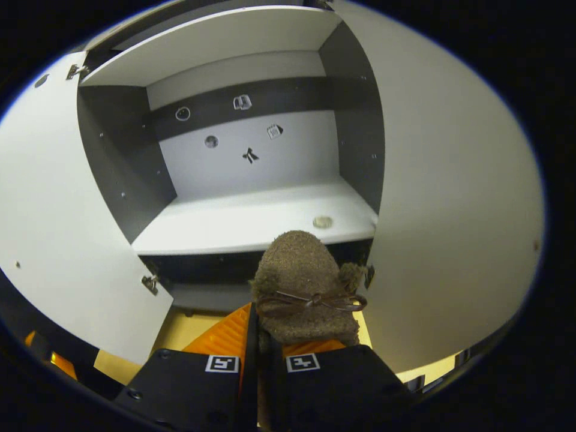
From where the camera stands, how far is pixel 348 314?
107mm

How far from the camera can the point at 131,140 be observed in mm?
312

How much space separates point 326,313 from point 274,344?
0.129 ft

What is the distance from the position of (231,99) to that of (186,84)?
148 millimetres

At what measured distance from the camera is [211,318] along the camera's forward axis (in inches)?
17.48

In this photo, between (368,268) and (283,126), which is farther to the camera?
(283,126)

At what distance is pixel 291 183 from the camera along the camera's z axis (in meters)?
0.52

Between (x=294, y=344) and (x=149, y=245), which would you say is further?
(x=149, y=245)

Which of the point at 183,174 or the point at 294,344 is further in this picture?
the point at 183,174

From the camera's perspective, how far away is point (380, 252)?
0.27 m

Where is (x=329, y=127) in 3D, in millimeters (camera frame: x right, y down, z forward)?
(120, -266, 459)

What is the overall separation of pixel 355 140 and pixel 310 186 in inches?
7.26

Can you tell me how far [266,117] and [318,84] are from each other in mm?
178

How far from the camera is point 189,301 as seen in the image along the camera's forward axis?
0.38m

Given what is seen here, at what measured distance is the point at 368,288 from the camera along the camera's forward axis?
31.3 cm

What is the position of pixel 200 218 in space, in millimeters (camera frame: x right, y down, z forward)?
(-193, 5, 393)

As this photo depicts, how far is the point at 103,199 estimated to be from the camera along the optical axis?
0.23 m
